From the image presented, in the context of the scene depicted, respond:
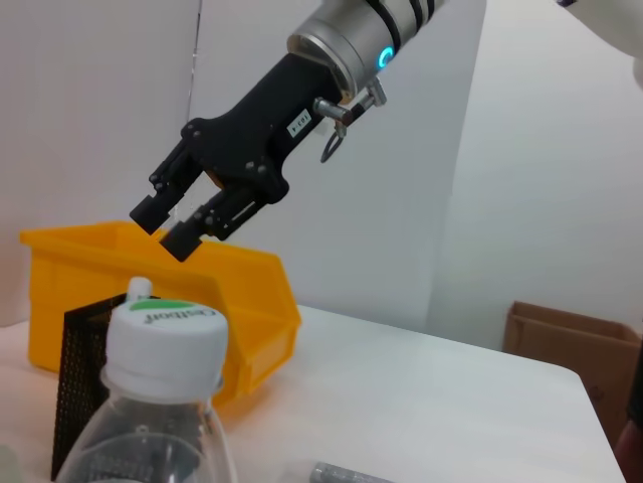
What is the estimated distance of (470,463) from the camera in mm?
495

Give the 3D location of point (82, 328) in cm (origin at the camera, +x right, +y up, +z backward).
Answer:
(-13.7, -5.0, -36.3)

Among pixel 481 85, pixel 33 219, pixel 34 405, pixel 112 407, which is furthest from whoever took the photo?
pixel 481 85

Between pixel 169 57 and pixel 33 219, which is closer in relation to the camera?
pixel 33 219

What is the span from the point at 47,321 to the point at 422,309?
0.53 meters

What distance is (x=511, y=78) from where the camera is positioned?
8.548 ft

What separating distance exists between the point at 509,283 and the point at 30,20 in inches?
97.48

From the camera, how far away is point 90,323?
362 millimetres

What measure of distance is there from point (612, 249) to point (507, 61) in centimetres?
91.3

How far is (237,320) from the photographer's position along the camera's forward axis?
0.60 meters

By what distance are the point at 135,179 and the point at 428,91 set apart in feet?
1.36

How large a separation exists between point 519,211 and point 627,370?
2.531ft

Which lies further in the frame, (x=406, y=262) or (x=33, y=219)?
(x=406, y=262)

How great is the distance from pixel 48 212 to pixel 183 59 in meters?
0.33

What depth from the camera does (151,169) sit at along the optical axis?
85.2 centimetres

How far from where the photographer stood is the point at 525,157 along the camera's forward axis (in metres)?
2.65

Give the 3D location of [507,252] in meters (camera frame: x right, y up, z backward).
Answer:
(0.856, -0.034, -2.728)

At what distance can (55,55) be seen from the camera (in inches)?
24.43

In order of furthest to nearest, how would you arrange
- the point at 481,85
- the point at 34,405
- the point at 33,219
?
the point at 481,85 → the point at 33,219 → the point at 34,405

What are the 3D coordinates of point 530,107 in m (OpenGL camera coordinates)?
(0.914, 0.581, -2.611)

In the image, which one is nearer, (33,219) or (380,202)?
(33,219)

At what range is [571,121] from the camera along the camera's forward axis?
259.0 cm

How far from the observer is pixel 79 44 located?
2.147 ft
